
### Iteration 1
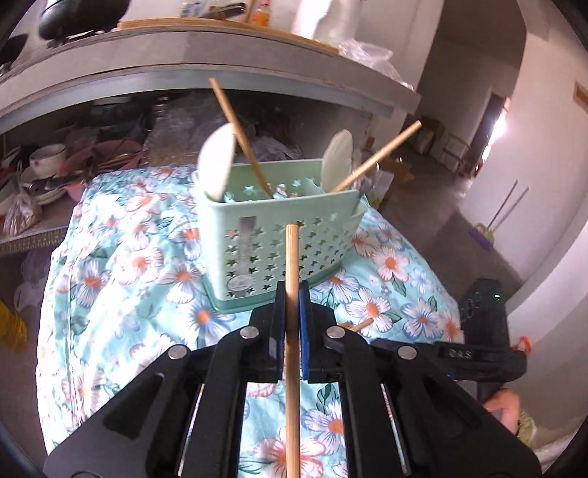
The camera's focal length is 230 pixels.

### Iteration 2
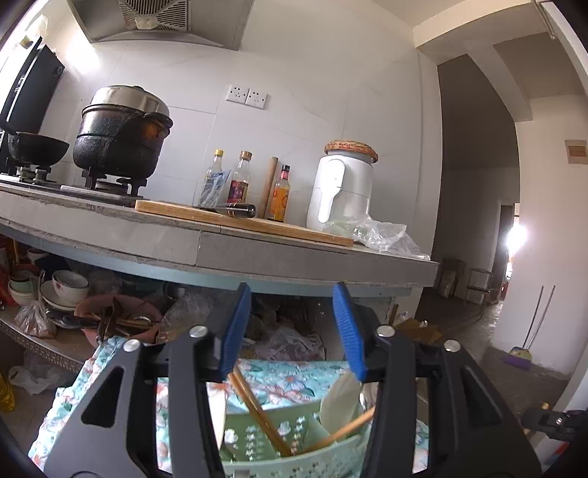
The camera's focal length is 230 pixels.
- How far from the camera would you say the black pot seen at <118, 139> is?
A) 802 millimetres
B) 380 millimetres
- B
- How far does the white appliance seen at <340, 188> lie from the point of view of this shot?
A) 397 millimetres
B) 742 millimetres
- B
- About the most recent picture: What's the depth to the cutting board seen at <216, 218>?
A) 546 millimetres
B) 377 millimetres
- B
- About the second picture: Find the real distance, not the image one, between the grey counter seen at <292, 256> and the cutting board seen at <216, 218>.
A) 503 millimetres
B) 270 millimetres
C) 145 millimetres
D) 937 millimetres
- C
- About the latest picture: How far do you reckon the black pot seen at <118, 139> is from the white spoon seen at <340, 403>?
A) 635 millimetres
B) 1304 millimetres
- A
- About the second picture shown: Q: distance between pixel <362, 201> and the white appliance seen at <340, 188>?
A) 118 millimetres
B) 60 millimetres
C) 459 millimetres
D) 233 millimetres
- A
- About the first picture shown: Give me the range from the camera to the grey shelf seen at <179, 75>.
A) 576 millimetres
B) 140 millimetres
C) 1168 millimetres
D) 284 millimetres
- D
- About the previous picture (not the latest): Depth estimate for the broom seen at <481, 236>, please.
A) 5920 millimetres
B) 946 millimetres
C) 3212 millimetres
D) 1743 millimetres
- D
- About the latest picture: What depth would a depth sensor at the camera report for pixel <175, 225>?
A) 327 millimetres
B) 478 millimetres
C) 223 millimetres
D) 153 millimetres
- A
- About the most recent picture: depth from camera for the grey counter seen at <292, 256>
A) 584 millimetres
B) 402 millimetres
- B
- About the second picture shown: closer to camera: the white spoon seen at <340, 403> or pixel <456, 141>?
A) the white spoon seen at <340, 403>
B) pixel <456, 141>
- A
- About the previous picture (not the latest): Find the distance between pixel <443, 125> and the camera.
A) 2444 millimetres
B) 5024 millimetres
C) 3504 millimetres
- C
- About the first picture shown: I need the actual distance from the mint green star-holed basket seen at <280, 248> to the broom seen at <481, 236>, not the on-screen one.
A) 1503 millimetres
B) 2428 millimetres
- B
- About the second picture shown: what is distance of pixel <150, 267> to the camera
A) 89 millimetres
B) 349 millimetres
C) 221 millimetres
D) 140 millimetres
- B
